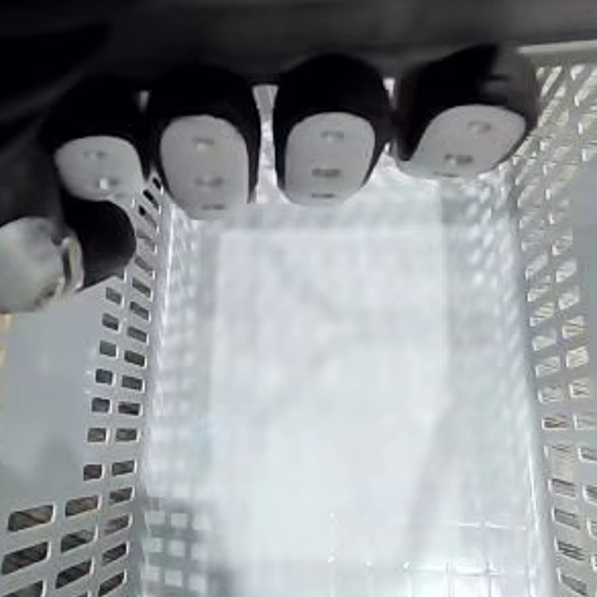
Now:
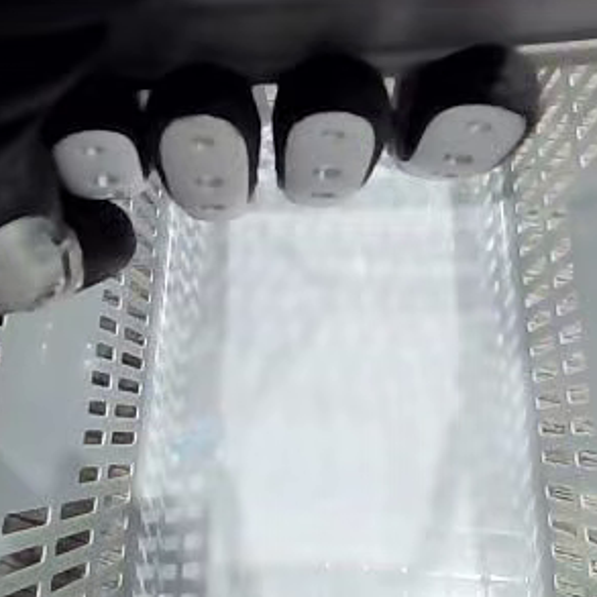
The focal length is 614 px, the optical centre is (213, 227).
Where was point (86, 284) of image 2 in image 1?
on the gripper
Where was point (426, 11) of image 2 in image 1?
on the gripper
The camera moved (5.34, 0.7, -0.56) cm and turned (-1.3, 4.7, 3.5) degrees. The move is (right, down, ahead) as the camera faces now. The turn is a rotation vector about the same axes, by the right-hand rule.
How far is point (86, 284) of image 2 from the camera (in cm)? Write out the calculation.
Same point in image 1: it moves with the camera, so can't triangulate
Estimated depth ≈ 10.8 cm
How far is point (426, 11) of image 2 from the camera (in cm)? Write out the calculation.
Same point in image 1: it moves with the camera, so can't triangulate
Estimated depth ≈ 7.3 cm
